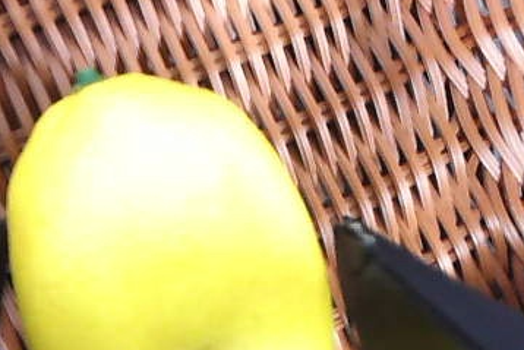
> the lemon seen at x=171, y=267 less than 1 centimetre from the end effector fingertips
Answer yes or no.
No
